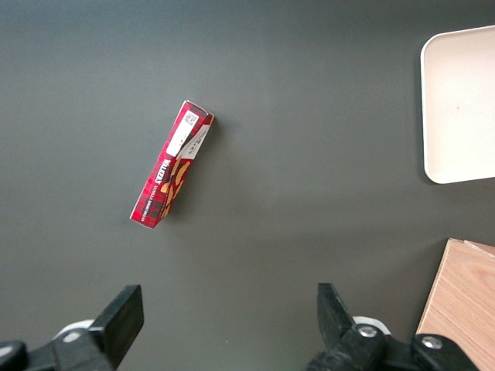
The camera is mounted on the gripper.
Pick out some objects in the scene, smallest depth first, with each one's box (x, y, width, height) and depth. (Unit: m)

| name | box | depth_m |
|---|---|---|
| red cookie box | [131, 100, 83, 128] | 0.442 |
| white plastic tray | [421, 26, 74, 157] | 0.525 |

